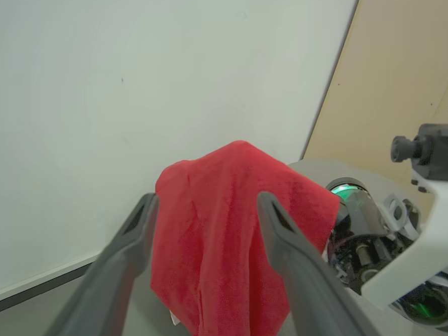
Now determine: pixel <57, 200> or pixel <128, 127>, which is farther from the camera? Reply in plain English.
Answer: It's pixel <128, 127>.
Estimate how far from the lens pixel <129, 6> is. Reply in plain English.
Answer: Estimated at 55.5 cm.
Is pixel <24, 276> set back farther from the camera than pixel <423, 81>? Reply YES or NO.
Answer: NO.
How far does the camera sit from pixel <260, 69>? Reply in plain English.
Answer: Close to 103.1 cm.
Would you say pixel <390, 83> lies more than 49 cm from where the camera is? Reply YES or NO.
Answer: YES.
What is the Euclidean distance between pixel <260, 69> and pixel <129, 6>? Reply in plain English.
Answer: Somewhere around 59.9 cm.
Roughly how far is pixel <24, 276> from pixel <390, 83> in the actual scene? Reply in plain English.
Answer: Best guess: 156.5 cm.
